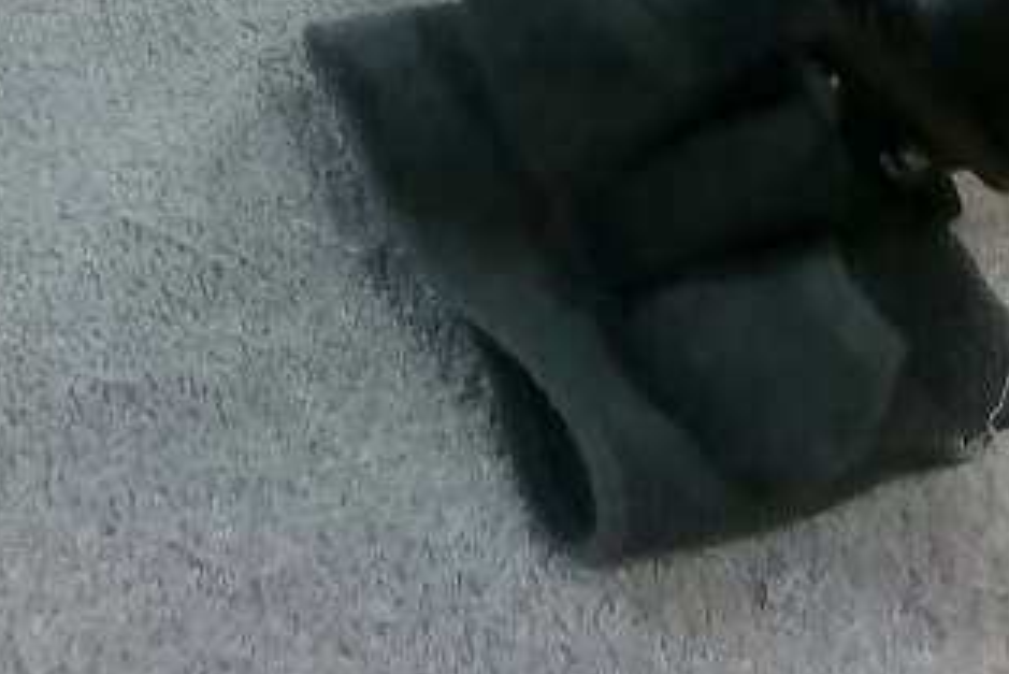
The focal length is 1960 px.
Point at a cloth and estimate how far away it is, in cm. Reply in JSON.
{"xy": [707, 398], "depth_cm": 38.3}
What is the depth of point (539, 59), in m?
0.37
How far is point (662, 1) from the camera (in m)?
0.36
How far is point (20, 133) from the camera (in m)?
0.37
